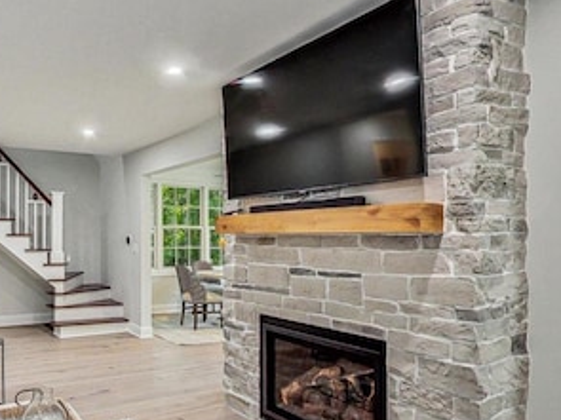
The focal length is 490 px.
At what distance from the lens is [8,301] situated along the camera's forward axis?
6.25m

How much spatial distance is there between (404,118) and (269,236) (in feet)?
3.99

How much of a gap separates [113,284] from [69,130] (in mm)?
2696

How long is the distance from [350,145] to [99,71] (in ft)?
5.83

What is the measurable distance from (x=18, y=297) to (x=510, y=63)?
635 centimetres

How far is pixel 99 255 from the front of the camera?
281 inches

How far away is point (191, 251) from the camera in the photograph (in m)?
7.98

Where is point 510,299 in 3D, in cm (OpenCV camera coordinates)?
(95, 41, 245)

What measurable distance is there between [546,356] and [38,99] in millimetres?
3740

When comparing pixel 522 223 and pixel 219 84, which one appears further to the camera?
pixel 219 84

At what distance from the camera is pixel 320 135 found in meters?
2.92

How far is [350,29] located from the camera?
2751mm

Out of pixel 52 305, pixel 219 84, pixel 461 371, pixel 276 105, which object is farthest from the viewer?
pixel 52 305

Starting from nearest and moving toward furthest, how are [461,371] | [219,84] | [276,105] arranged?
[461,371] < [276,105] < [219,84]

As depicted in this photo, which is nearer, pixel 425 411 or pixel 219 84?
pixel 425 411

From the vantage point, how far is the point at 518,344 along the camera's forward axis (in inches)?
97.7

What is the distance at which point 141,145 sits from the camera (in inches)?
228

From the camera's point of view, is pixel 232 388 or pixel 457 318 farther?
pixel 232 388

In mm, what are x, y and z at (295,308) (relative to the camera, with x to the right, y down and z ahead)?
(64, 621, 3120)

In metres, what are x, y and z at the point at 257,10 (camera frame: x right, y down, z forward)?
(-0.15, -1.02, 2.68)

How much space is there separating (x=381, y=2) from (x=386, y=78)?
0.44m

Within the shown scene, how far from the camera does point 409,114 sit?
251 centimetres

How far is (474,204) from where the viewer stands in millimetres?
2345
